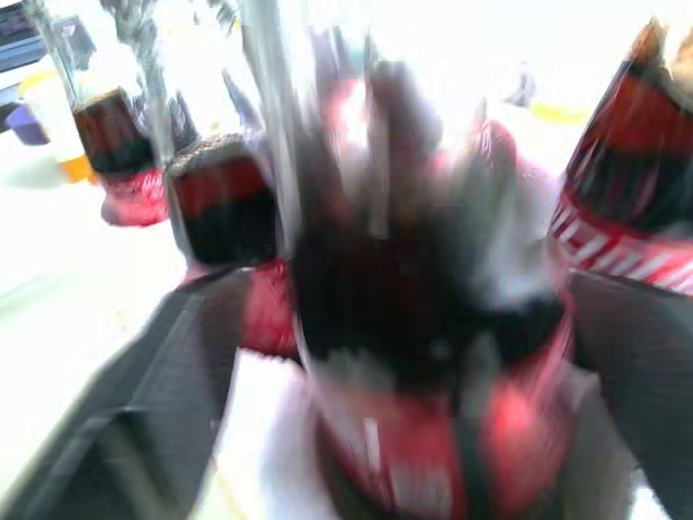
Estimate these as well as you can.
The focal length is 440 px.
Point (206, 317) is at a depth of 7.4 centimetres.
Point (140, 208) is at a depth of 18.9 centimetres.
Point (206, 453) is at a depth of 7.0 centimetres.
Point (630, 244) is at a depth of 10.8 centimetres.
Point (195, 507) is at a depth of 6.7 centimetres.
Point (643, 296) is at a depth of 7.2 centimetres.
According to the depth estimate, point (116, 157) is 17.9 centimetres from the camera.
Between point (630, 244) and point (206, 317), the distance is 10.0 centimetres.
